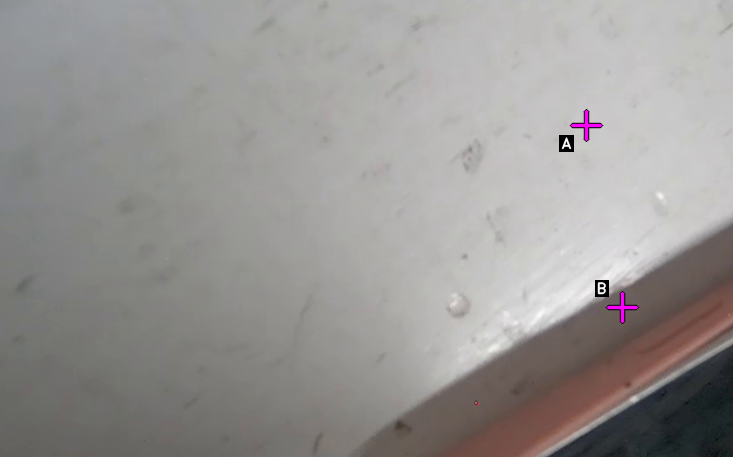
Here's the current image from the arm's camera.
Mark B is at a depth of 8.6 cm.
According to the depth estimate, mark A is 7.9 cm from the camera.
